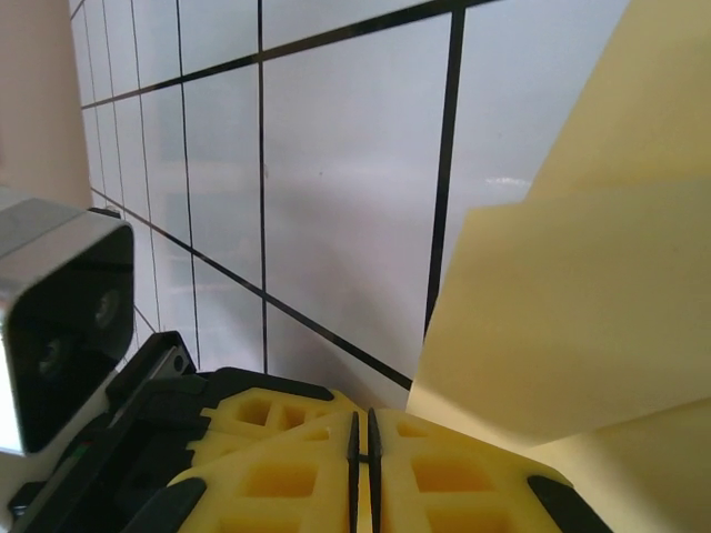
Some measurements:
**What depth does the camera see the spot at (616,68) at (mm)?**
Looks like 76 mm.

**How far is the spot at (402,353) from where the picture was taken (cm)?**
About 13.1 cm.

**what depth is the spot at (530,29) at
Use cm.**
Looks like 8.7 cm.

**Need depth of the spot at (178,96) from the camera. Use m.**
About 0.257 m.

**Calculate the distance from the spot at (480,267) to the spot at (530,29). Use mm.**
My estimate is 51 mm.

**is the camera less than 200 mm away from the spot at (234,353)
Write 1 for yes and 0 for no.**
0

